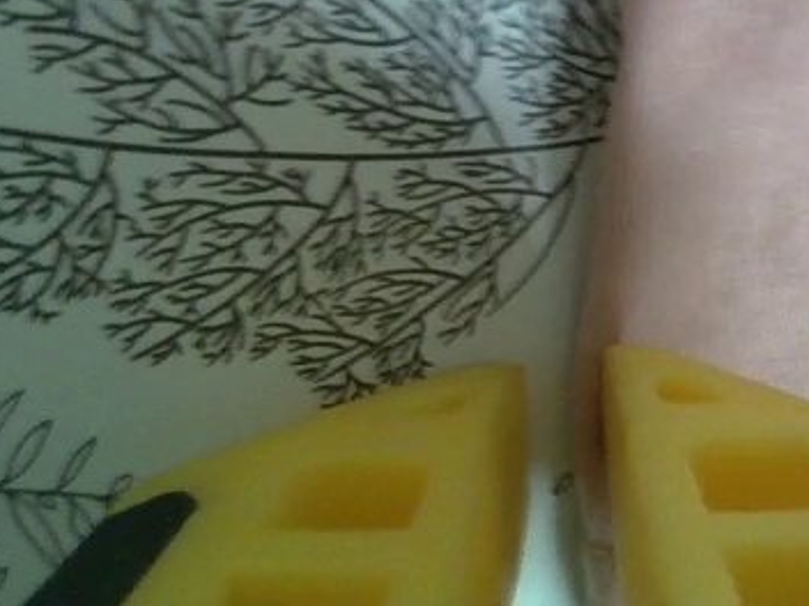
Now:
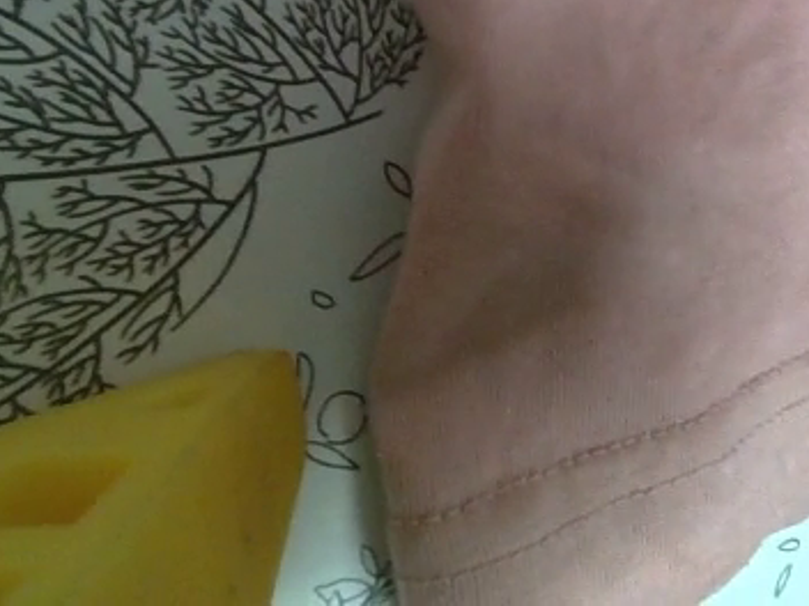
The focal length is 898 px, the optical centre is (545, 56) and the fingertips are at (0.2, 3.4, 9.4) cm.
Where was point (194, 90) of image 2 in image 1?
[526, 81]
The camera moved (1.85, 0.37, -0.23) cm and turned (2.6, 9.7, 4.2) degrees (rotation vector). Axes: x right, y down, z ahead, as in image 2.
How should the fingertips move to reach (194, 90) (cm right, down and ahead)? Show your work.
In image 1: (526, 81)
Lens distortion: small
Corrected for the turn = (526, 81) rotated by (-2.6, -9.7, -4.2) degrees = (375, 130)
Shift in x = 375 - 194 = 181 px
Pixels from centre = 375 - 545 = -170 px
Depth = (focal length * move right - pixels from centre * move ahead) / shift = (898 * 1.85 - (-170) * (-0.23)) / 181 = (1661.3 - 39.1) / 181 = 1622.2 / 181 = 9.0 cm
Right of the camera = (x - centre x) * depth / focal length = (194 - 545) * 9.0 / 898 = -3.5 cm
Down from the camera = (y - centre y) * depth / focal length = (90 - 56) * 9.0 / 898 = 0.3 cm
Offset = (right, down, depth) - fingertips = (-3.5, 0.3, 9.0) - (0.2, 3.4, 9.4) = (-3.7, -3.1, -0.4) cm
Between the fingers? no
